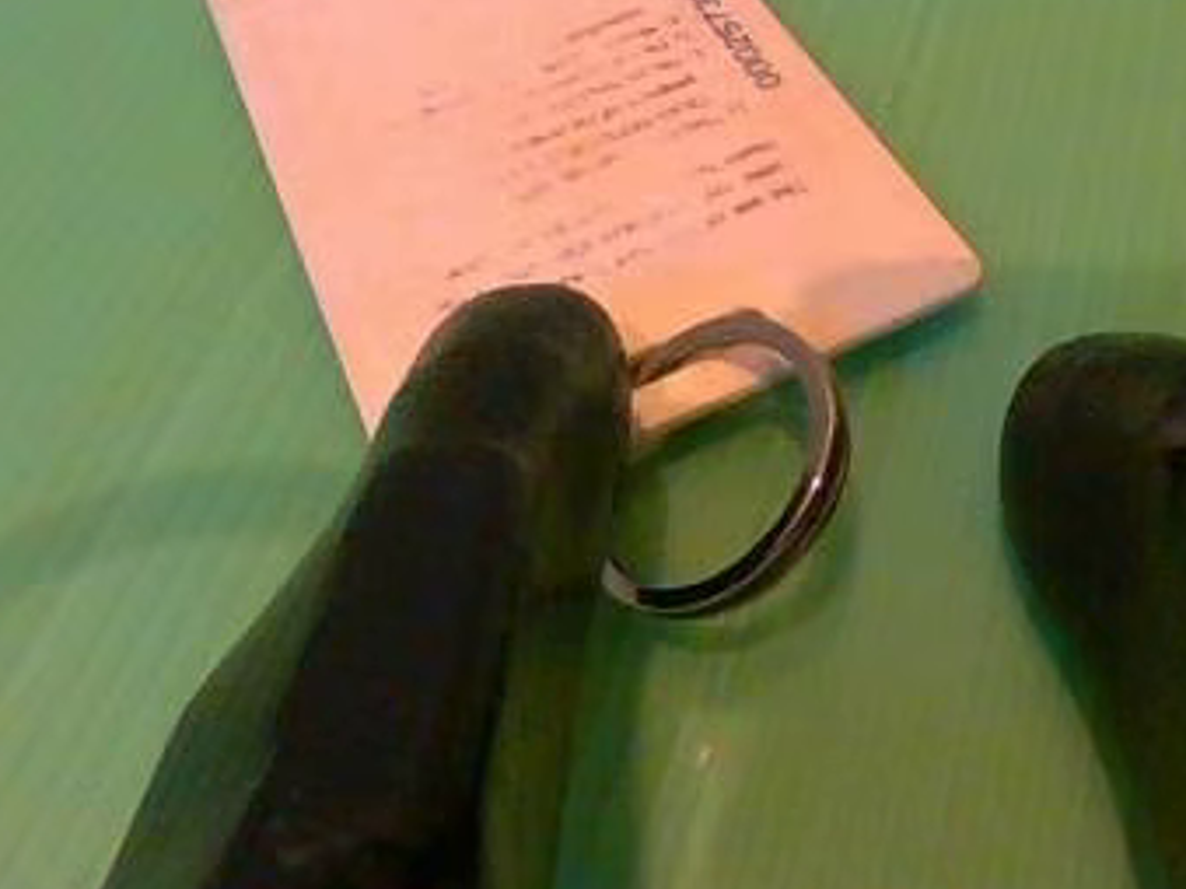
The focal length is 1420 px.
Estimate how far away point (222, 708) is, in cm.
6.4
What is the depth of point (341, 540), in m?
0.07
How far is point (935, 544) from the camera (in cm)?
11.0
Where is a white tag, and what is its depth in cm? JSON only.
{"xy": [568, 110], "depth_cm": 13.6}
